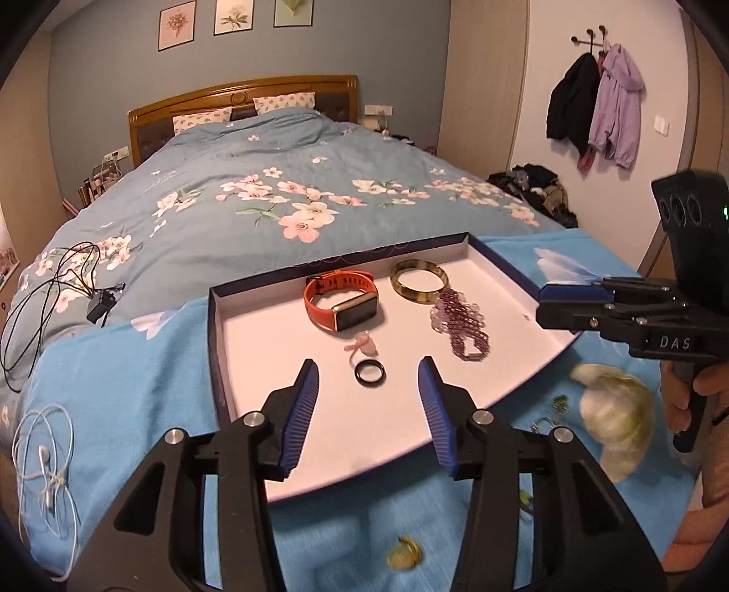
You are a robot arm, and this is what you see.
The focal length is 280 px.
Query: Teleop here, how wide is the watch seen at (358, 309) so I can set the jaws in mm?
Result: I'd estimate 62 mm.
Query: How far from the watch seen at (358, 309) is the tray seen at (262, 334) in mm?
Result: Approximately 85 mm.
Query: From where this photo was taken, how far away is the watch seen at (358, 309) in mm?
Result: Close to 231 mm.
